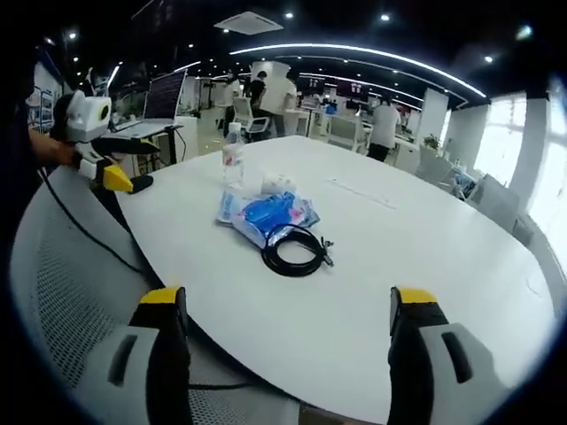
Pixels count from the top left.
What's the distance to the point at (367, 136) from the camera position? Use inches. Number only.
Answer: 99.5
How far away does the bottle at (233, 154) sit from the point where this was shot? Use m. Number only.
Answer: 0.462
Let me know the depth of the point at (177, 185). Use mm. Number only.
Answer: 488
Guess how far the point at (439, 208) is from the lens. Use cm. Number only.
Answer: 61.4
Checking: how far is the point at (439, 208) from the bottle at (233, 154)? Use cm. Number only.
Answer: 82.9
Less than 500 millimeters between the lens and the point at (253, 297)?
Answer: Yes.
